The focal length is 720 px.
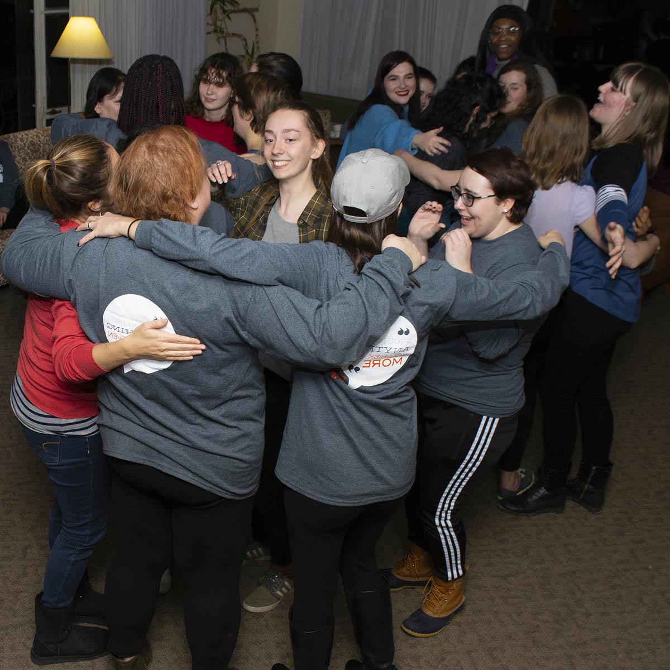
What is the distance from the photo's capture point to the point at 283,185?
2.08 m

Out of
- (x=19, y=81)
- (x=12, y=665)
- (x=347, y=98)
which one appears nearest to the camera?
(x=12, y=665)

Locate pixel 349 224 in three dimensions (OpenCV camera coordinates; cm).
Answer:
(3, -24, 155)

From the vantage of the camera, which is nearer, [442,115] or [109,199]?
[109,199]

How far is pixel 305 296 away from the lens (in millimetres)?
1460

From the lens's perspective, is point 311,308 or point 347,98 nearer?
point 311,308

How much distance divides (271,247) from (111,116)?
80.7 inches

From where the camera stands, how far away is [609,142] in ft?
8.23

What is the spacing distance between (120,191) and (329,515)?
0.83m

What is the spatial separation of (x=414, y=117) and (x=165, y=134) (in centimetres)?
216

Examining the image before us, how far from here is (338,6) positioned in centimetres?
751

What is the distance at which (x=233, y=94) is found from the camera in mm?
2580

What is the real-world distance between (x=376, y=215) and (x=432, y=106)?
4.38 feet

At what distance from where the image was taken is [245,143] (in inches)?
113

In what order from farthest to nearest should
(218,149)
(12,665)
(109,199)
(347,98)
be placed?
(347,98) → (218,149) → (12,665) → (109,199)

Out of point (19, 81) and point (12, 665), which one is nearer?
point (12, 665)

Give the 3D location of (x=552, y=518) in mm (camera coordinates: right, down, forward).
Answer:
(866, 731, 2879)

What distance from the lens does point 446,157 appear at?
258 centimetres

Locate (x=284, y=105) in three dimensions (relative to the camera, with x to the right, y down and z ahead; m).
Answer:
(-0.15, -0.66, 2.09)

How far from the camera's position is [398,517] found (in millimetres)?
2793

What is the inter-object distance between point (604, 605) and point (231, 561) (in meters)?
1.45

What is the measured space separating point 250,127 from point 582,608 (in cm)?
197

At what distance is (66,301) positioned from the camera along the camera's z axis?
1559 mm
